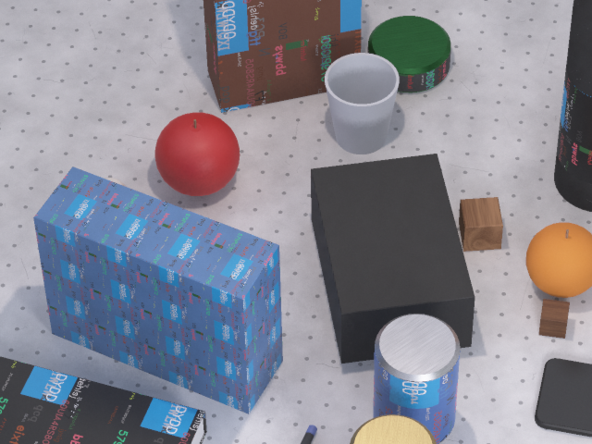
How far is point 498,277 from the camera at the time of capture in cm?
209.6

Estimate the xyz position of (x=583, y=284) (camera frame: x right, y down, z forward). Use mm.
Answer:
(266, 58, 2044)

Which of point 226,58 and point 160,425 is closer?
point 160,425

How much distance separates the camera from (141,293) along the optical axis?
1.937 metres

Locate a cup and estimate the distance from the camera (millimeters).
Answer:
(362, 100), 2216 millimeters

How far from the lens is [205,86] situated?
2267mm

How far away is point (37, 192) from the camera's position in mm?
2175

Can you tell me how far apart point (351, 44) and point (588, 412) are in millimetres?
468

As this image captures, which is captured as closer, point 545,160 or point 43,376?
point 43,376

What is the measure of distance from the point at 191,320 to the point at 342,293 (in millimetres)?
148

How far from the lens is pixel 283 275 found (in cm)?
210.2

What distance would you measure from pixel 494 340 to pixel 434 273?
97 mm

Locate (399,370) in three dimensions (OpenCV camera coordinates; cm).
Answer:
(8.8, 12.7, 188.9)

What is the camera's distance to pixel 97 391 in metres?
1.975

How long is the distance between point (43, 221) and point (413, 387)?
0.353 m

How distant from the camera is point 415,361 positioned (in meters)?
1.896

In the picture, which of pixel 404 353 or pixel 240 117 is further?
pixel 240 117

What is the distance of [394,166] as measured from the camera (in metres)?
2.090

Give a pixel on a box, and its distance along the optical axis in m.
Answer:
[161,289], 1.917 m
